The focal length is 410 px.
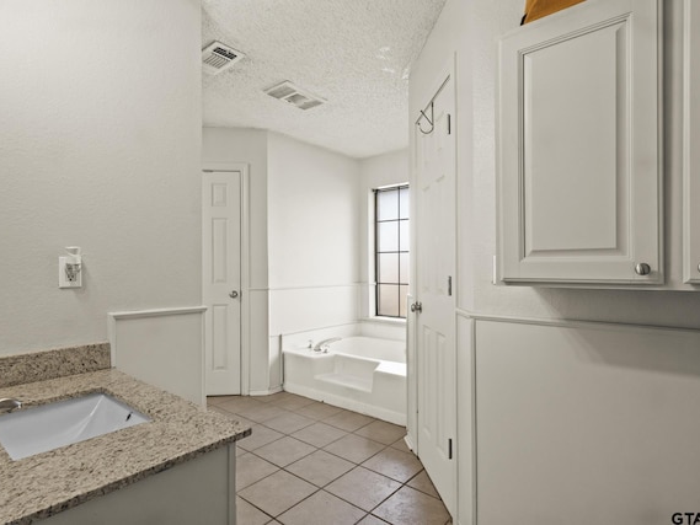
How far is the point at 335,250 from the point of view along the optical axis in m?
4.63

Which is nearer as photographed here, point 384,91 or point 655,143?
point 655,143

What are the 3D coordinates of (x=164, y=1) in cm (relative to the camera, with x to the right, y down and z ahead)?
(-79, -111, 176)

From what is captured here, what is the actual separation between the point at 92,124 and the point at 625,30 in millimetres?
1739

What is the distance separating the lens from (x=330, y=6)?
80.8 inches

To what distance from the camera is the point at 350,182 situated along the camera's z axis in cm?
482

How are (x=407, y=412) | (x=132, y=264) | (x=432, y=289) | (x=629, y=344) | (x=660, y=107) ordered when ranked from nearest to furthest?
(x=660, y=107), (x=629, y=344), (x=132, y=264), (x=432, y=289), (x=407, y=412)

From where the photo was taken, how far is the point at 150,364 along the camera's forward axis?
67.2 inches

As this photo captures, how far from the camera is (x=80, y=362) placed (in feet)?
4.90

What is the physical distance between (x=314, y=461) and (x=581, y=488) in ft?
5.17

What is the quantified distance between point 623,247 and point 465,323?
810 millimetres

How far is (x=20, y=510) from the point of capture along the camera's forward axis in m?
0.67

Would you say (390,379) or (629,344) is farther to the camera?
(390,379)

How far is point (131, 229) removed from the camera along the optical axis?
1.65 metres

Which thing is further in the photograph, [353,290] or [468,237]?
[353,290]

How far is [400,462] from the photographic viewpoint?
254 centimetres

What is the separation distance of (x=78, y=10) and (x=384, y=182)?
3506 mm

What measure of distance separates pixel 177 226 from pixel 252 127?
2.29 metres

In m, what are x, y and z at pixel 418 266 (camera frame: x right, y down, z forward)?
(0.43, 0.02, 2.62)

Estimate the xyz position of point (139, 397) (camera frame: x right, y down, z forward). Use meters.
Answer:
(-0.63, 0.41, 1.23)

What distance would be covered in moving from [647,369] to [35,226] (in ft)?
6.74

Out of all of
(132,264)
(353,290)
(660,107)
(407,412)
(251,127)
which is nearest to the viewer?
(660,107)

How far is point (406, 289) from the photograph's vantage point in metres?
4.70
